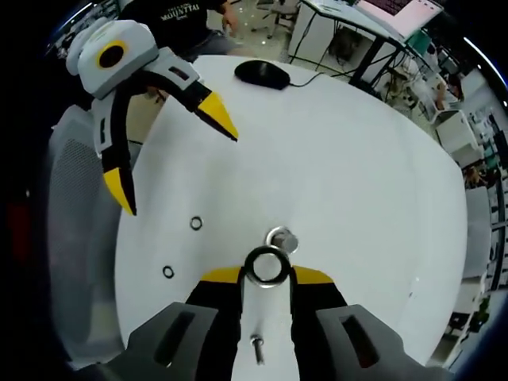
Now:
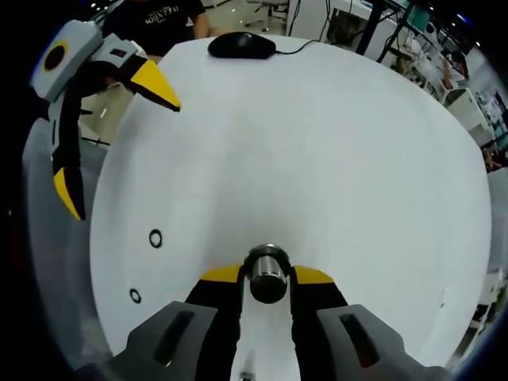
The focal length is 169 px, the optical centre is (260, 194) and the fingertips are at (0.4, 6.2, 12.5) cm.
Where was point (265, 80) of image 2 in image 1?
[281, 110]
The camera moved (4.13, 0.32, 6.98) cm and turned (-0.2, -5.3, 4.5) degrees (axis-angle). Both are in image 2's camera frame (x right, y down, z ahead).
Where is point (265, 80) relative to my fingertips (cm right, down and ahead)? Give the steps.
Same point in image 1: (281, 110)
Lens distortion: too large to triangulate
Depth: about 18.3 cm
Right of the camera: about 0.7 cm
Down from the camera: about -14.7 cm
From the fingertips = (right, down, depth) - fingertips = (0.7, -14.7, 18.3) - (0.4, 6.2, 12.5) = (0.3, -20.9, 5.8) cm
Would closing now pinch that exact spot? no
